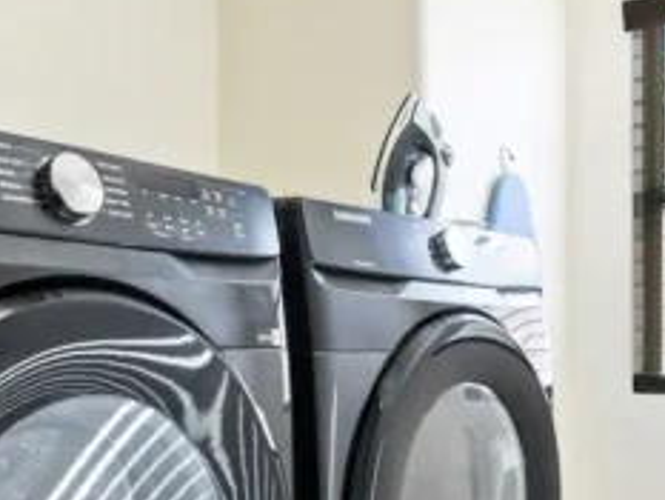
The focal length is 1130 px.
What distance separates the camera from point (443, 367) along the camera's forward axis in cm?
144

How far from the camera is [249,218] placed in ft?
3.82

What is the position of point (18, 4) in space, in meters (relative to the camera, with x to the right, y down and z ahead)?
(-0.61, -0.47, 2.22)

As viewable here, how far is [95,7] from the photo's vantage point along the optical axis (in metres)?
2.39

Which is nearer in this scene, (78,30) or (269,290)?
(269,290)

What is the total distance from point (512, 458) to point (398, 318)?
40 cm

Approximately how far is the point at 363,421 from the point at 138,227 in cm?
40

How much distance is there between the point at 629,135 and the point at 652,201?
0.58 ft

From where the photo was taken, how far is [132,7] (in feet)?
8.16

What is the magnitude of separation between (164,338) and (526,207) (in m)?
1.53

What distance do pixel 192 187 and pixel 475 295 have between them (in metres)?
0.60

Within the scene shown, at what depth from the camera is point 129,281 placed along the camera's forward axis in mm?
995

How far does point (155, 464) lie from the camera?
1.01 m

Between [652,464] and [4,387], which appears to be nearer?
[4,387]

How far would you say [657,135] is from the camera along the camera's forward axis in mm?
2910

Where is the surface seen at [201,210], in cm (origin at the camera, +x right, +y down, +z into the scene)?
(-13, -4, 110)

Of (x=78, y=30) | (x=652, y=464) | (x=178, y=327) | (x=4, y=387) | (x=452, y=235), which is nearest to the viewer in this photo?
(x=4, y=387)

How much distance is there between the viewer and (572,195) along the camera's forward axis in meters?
2.95

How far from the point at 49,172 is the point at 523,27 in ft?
6.68

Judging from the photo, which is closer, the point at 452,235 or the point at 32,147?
the point at 32,147

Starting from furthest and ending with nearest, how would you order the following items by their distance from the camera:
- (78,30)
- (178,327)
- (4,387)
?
(78,30), (178,327), (4,387)

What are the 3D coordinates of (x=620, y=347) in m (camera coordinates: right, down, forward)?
(0.74, 0.25, 2.87)

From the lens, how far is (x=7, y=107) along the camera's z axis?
85.5 inches
